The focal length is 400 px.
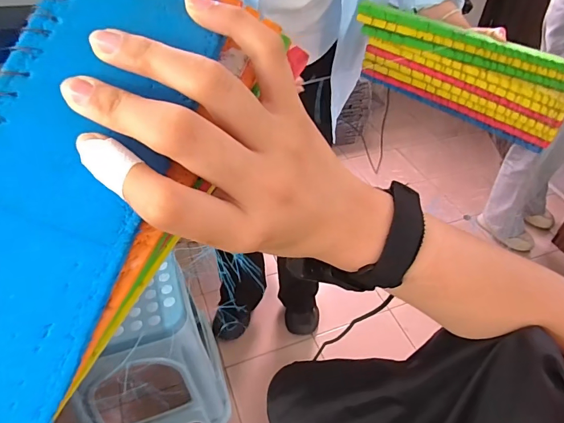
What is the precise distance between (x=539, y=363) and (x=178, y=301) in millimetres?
790

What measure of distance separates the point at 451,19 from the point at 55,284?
80.4cm

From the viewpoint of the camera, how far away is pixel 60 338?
6.20 inches

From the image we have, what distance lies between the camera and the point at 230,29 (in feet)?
0.588

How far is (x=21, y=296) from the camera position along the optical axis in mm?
158

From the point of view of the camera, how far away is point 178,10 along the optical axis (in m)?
0.183

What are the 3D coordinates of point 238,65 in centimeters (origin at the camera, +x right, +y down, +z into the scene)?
(-2.0, -7.0, 19.8)

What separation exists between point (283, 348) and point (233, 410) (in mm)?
256

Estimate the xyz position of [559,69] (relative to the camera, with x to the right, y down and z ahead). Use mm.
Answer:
(436, -221, 608)

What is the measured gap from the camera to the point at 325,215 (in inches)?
8.69

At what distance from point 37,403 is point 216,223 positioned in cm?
9.3

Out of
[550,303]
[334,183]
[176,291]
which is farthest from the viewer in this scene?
[176,291]

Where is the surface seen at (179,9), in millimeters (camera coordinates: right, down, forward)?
(-45, -89, 184)

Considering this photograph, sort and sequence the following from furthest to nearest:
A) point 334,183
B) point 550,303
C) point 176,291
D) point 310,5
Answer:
point 176,291 → point 310,5 → point 550,303 → point 334,183

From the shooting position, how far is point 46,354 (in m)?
0.156

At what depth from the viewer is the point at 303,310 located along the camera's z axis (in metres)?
1.362

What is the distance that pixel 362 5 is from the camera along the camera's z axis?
65.0 centimetres

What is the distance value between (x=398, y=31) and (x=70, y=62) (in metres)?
0.617

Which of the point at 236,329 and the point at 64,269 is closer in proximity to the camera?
the point at 64,269

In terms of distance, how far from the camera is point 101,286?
0.164m

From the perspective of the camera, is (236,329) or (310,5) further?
(236,329)

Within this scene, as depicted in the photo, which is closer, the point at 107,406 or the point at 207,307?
the point at 107,406

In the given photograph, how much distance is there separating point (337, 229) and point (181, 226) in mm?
98
